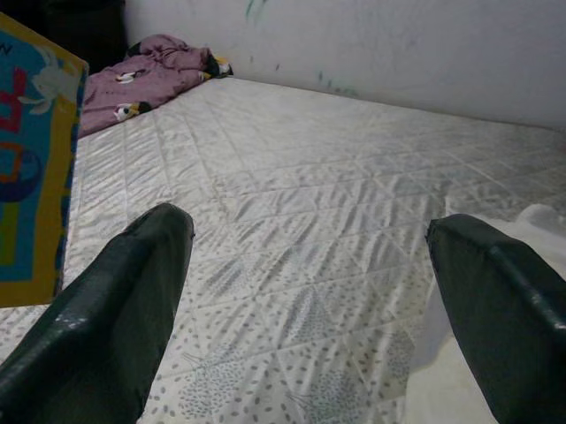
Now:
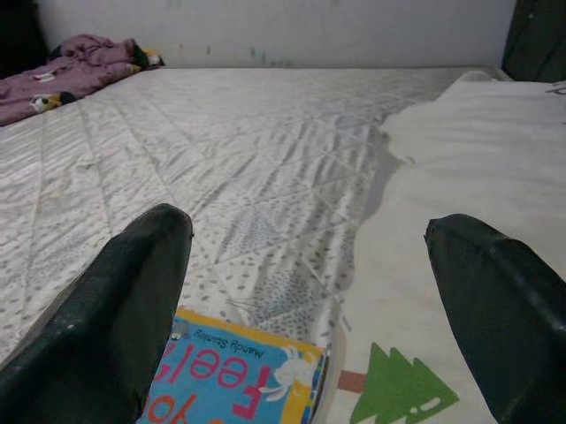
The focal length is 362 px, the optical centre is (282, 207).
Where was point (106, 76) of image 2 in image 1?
[180, 85]
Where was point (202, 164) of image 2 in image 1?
[267, 222]
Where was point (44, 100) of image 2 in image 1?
[126, 109]
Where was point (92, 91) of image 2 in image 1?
[166, 100]
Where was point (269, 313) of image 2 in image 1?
[321, 414]
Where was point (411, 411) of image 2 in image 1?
out of view
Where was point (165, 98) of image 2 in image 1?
[234, 122]
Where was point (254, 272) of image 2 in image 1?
[310, 366]
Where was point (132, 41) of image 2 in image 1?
[207, 50]
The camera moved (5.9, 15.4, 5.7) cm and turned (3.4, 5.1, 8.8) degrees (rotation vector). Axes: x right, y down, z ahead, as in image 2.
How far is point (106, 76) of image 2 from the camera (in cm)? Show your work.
In image 1: (180, 85)
Lens distortion: small
With the camera's turn undone = (180, 85) rotated by (-3.4, -5.1, -8.8) degrees = (130, 125)
Disparity in y = 125 - 76 = 49 px
Pixels from centre = 125 - 207 = -82 px
Depth = (focal length * move down - pixels from centre * move ahead) / disparity = (362 * 15.4 - (-82) * 5.7) / 49 = (5574.8 - (-467.4)) / 49 = 6042.2 / 49 = 123.3 cm
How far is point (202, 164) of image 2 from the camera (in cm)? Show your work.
In image 1: (267, 222)
Lens distortion: small
With the camera's turn undone = (267, 222) rotated by (-3.4, -5.1, -8.8) degrees = (239, 248)
Disparity in y = 248 - 164 = 84 px
Pixels from centre = 248 - 207 = 41 px
Depth = (focal length * move down - pixels from centre * move ahead) / disparity = (362 * 15.4 - 41 * 5.7) / 84 = (5574.8 - 233.7) / 84 = 5341.1 / 84 = 63.6 cm
